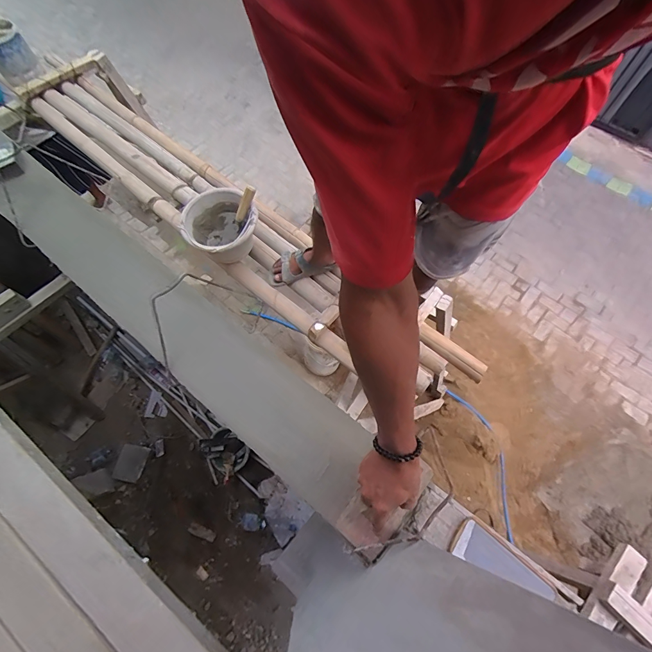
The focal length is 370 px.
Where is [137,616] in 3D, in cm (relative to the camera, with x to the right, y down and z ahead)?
(-39.1, 60.1, 76.1)

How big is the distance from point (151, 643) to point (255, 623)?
51.64 inches

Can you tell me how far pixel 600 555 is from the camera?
80.87 inches

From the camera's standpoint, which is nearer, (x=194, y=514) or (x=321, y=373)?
(x=194, y=514)

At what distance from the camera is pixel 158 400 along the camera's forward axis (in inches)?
85.94

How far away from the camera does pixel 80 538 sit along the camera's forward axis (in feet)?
2.760

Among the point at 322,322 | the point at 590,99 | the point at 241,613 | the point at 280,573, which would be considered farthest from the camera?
the point at 241,613

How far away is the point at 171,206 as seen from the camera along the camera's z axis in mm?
1379

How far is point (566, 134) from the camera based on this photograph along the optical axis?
17.94 inches

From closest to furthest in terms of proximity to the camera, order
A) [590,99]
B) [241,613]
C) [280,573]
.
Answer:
[590,99] < [280,573] < [241,613]

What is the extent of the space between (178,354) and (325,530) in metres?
0.952

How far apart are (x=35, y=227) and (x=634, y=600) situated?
1648mm

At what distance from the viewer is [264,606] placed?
1818 millimetres

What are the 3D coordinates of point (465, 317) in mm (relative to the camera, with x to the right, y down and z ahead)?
(1007, -58, 2651)

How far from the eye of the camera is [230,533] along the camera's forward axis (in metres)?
1.956

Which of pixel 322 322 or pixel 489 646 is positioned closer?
pixel 489 646

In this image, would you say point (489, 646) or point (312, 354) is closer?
point (489, 646)

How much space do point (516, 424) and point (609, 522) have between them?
710 millimetres

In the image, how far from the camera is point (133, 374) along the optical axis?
220.5 centimetres

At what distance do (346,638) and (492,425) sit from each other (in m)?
2.174

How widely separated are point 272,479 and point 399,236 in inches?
79.03

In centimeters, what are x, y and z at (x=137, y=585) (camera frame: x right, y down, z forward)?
(-41.2, 56.6, 80.1)

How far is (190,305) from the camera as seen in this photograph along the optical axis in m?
0.712
